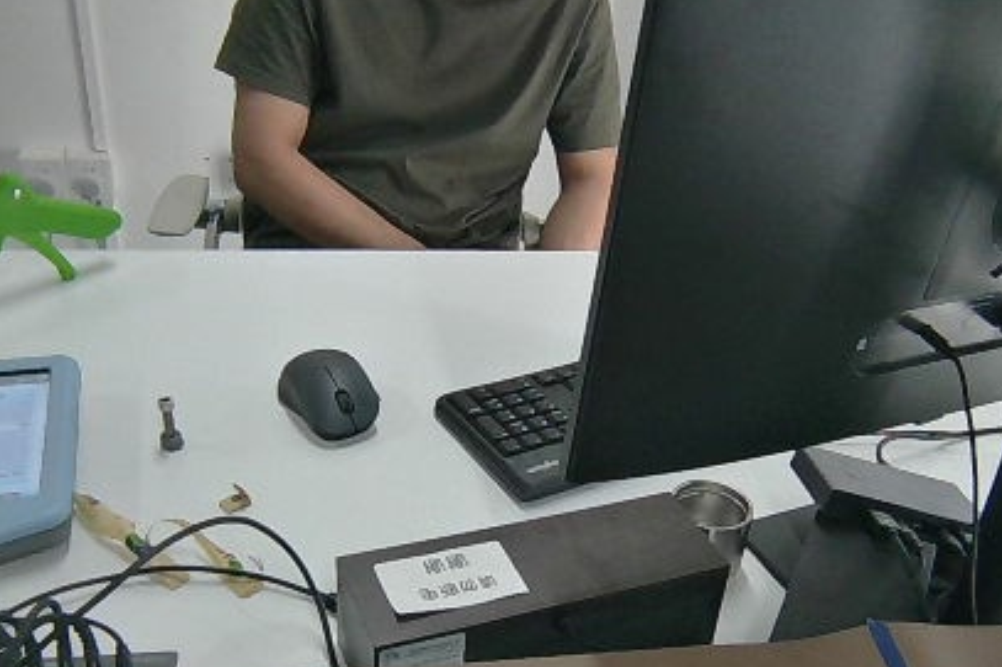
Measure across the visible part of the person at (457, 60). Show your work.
Real span ≈ 51.2 cm
Endpoints: (217, 60), (616, 60)
Span in the image = 616 − 217 = 399 px
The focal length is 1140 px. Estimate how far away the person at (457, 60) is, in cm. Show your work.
Distance = focal length × real span ÷ span in the image = 1140 × 51.2 ÷ 399 = 146.3 cm
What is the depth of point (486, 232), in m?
1.513
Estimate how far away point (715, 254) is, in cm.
57.1
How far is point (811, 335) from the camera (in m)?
0.636
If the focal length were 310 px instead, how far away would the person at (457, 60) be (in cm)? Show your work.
Distance = focal length × real span ÷ span in the image = 310 × 51.2 ÷ 399 = 39.8 cm
